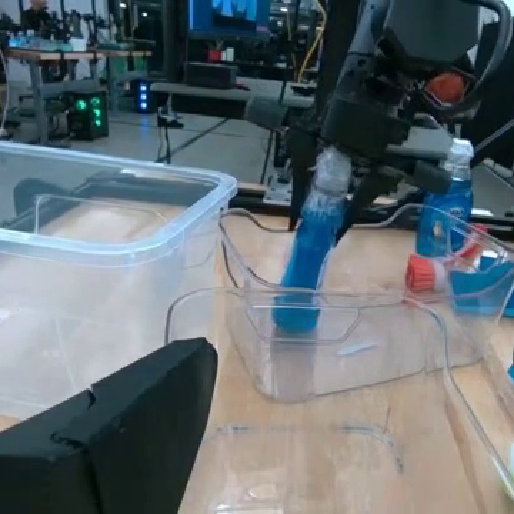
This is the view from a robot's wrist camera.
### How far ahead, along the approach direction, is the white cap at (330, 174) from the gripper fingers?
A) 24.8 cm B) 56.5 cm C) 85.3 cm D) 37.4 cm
A)

